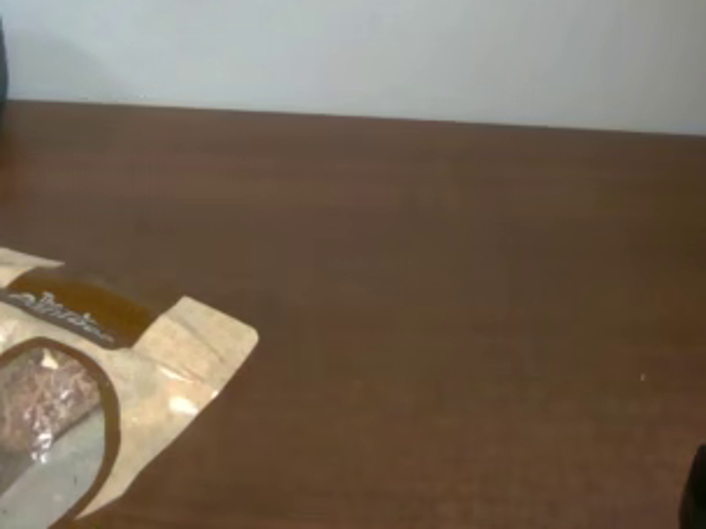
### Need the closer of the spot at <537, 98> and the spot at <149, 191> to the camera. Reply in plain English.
Comparing the spot at <537, 98> with the spot at <149, 191>, the nearer to the camera is the spot at <149, 191>.

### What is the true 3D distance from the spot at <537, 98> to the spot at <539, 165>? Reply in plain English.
The distance separating the spot at <537, 98> and the spot at <539, 165> is roughly 88 mm.

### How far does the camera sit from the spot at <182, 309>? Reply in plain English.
In this image, the depth of the spot at <182, 309> is roughly 366 mm.

